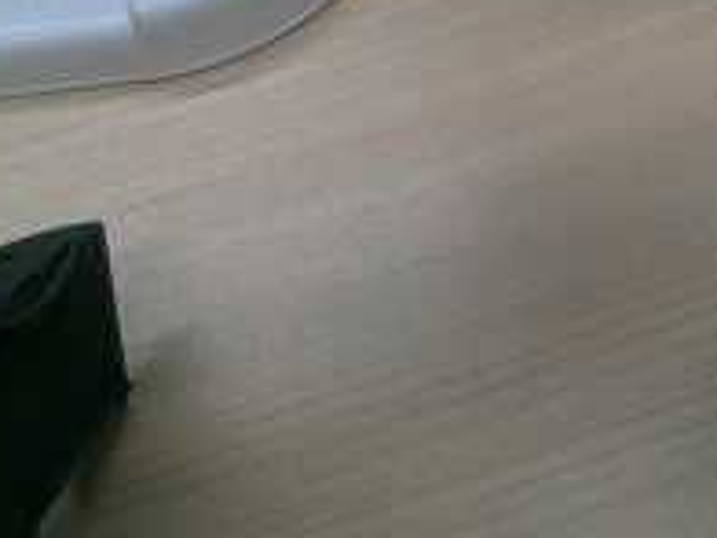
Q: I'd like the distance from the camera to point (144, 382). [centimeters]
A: 10.5 centimeters
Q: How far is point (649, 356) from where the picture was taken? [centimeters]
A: 10.0 centimeters
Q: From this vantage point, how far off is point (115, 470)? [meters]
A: 0.102 meters
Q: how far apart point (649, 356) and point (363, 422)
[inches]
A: 1.5 inches
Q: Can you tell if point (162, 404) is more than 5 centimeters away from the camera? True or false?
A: true
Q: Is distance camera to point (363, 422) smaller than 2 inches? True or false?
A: false
